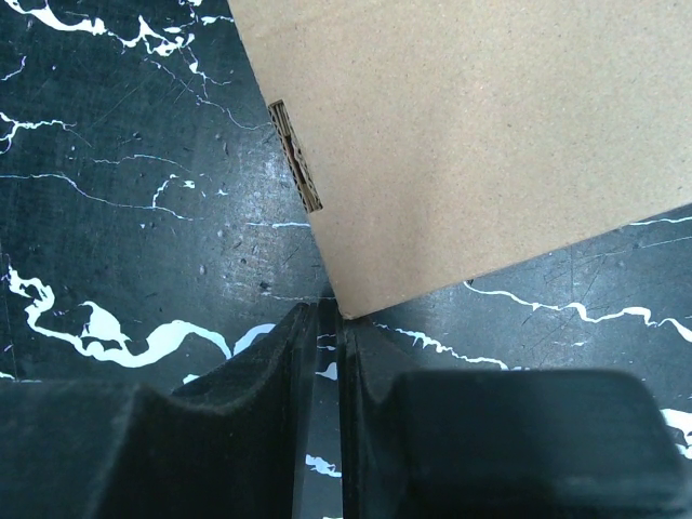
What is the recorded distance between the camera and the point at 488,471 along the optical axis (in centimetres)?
3.0

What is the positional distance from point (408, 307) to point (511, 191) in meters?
0.069

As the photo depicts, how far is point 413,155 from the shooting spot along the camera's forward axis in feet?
0.359

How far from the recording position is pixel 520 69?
0.106 metres

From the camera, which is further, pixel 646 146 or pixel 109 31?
pixel 109 31

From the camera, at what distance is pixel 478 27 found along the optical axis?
10.6 centimetres

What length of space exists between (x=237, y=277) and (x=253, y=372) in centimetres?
8.9

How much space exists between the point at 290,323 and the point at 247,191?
0.215 ft

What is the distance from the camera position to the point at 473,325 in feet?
0.540

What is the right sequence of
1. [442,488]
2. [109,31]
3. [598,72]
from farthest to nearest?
[109,31], [598,72], [442,488]

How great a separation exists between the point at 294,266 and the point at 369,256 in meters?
0.060

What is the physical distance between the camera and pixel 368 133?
0.110 meters

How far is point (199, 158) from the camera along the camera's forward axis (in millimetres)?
165

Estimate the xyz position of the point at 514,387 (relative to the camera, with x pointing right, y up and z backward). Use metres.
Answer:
(0.014, -0.010, -0.035)

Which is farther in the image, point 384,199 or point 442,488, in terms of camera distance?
point 384,199

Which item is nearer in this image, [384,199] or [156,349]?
[384,199]

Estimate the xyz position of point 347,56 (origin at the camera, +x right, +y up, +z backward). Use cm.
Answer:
(0.0, 5.3, -10.8)

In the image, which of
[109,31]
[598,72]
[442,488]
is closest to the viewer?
[442,488]

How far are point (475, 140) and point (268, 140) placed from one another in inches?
3.33

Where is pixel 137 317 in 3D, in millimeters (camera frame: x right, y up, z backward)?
(-86, -22, -173)

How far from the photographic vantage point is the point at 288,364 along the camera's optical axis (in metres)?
0.100

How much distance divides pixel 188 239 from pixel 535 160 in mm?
128

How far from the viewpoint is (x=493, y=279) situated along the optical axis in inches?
6.39
